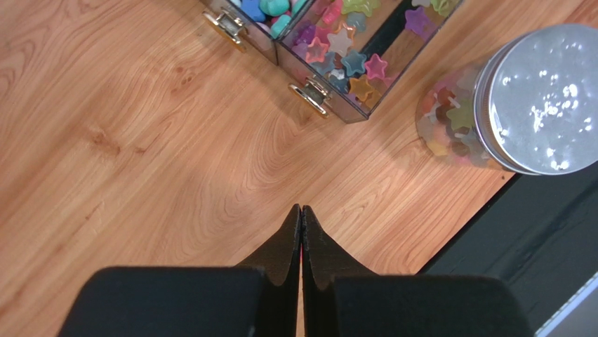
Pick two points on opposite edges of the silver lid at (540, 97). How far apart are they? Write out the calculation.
Real size ≈ 8.1 cm
Endpoints: (540, 30), (540, 173)
Size in the image = 173 − 30 = 143 px
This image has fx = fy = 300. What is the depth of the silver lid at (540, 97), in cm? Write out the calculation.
Depth = focal length × real size / size in the image = 300 × 8.1 / 143 = 17.0 cm
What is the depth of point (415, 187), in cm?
27.6
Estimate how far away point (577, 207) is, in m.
0.28
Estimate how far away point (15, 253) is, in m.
0.27
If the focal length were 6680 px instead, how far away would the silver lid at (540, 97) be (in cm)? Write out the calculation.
Depth = focal length × real size / size in the image = 6680 × 8.1 / 143 = 378.4 cm
